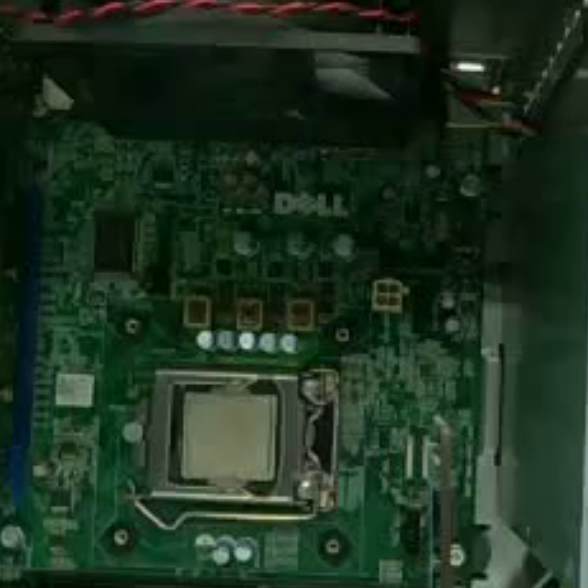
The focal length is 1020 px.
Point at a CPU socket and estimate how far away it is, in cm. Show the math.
Pixel: (240, 436)
Opposite edges: (151, 436), (335, 440)
Span in pixels = sqrt((335 - 151)**2 + (440 - 436)**2) = 184 px
True span ~ 6.4 cm
Distance from the camera = focal length * true span / span in pixels = 1020 * 6.4 / 184 = 35.5 cm
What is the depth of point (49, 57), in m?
0.234
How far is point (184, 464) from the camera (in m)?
0.353
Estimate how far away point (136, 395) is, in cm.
35.9
